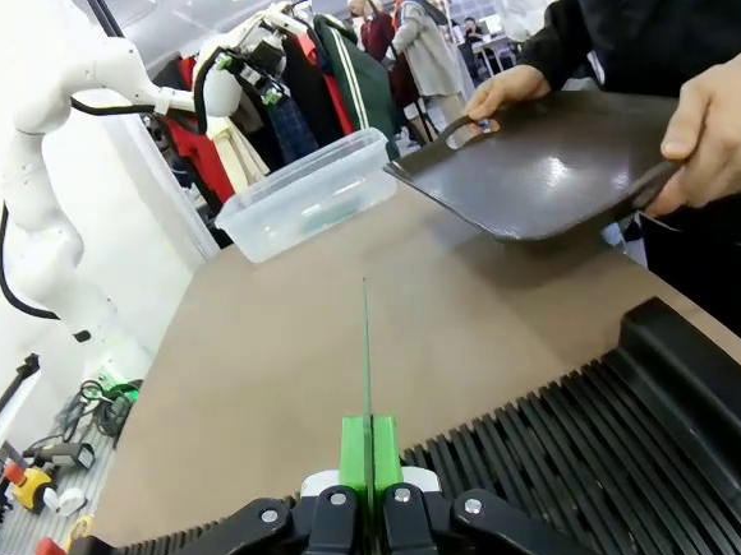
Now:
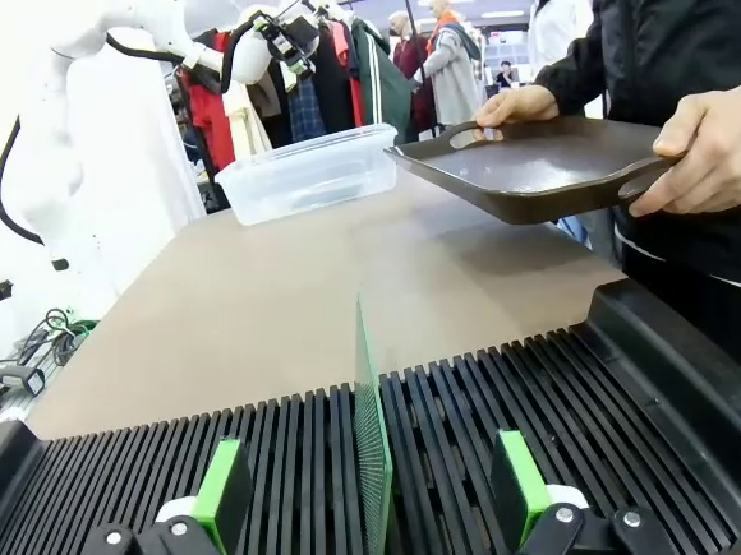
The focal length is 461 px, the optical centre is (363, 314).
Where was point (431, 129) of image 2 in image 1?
[414, 102]
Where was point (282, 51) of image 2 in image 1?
[252, 82]
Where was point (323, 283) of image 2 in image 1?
[349, 326]
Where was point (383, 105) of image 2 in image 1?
[364, 96]
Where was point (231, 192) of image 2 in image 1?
[236, 233]
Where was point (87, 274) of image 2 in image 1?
[111, 341]
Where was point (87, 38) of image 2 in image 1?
[53, 113]
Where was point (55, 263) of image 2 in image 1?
[76, 335]
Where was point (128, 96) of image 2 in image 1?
[108, 142]
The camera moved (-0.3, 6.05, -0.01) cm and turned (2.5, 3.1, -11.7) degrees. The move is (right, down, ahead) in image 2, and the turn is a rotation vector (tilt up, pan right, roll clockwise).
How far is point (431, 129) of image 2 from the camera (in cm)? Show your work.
Match in image 1: (414, 102)
Lens distortion: too large to triangulate
Depth by eye ≈ 330.2 cm
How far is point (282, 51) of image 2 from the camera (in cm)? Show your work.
Match in image 1: (252, 82)
Lens distortion: too large to triangulate
Depth by eye ≈ 69.4 cm
